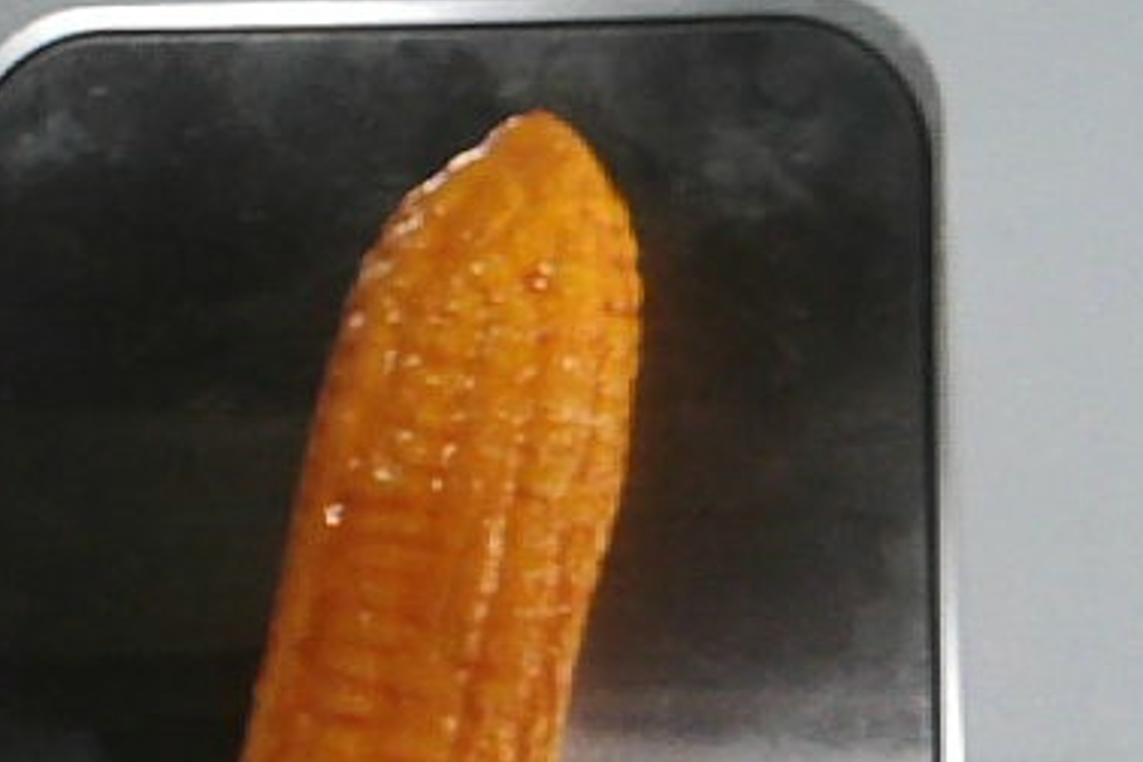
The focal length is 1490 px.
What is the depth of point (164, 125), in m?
0.210
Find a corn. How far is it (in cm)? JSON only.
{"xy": [421, 706], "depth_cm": 17.1}
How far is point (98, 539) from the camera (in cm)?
21.0
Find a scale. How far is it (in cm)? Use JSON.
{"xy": [805, 403], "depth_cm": 20.6}
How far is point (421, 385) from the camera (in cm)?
17.3
